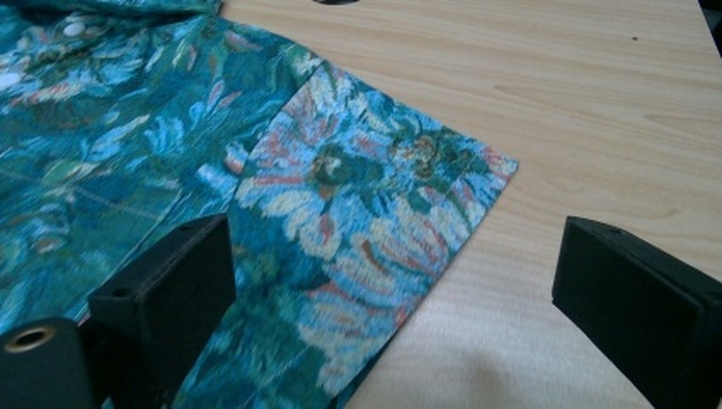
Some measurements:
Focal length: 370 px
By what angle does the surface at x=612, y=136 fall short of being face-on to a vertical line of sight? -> 0°.
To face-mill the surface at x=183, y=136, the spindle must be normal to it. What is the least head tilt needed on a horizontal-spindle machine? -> 88°.
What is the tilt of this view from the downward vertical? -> 37°.
